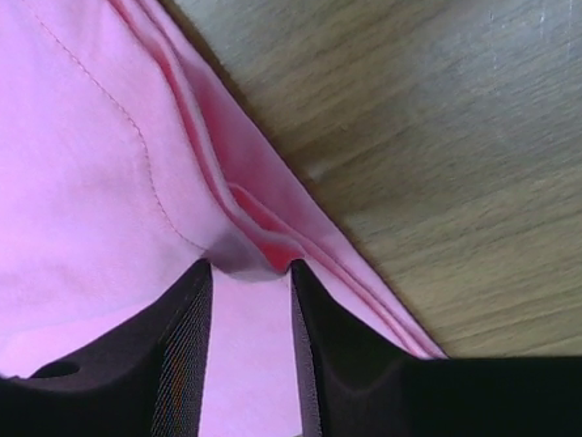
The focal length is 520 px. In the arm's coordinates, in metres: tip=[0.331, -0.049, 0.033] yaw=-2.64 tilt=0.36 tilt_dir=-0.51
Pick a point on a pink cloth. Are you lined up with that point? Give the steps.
Pink cloth: pixel (51, 157)
Going straight down, the gripper lands at: (256, 247)
Offset right in the picture ≈ -0.067 m
Offset up in the picture ≈ 0.023 m
Picture right, in the arm's axes = (cos(yaw), sin(yaw)) = (cos(-2.64), sin(-2.64)) = (-0.877, -0.481)
Picture up, in the arm's axes = (-sin(yaw), cos(yaw)) = (0.481, -0.877)
Move = offset right × picture right + offset up × picture up = -0.067 × (-0.877, -0.481) + 0.023 × (0.481, -0.877) = (0.070, 0.012) m
New position = tip + move = (0.331, -0.049) + (0.070, 0.012) = (0.401, -0.037) m
Length of the move = √(0.070² + 0.012²) = 0.071 m
Lined up (within 0.02 m)? 0.071 ≥ 0.02, so no
